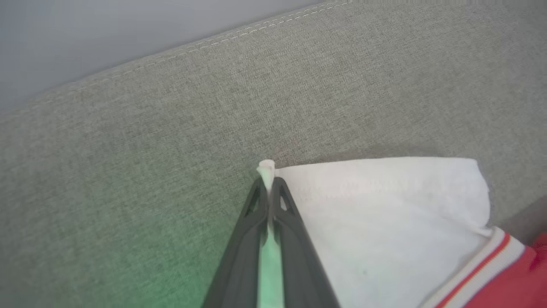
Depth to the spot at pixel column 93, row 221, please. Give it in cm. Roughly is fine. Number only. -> 9
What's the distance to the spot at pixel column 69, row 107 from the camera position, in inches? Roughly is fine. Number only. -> 4
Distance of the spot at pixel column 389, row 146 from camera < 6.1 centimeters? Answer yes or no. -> no
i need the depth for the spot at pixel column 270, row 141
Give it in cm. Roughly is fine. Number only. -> 12
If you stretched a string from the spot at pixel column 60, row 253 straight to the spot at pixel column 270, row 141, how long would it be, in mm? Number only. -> 110
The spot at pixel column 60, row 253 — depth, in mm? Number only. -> 86
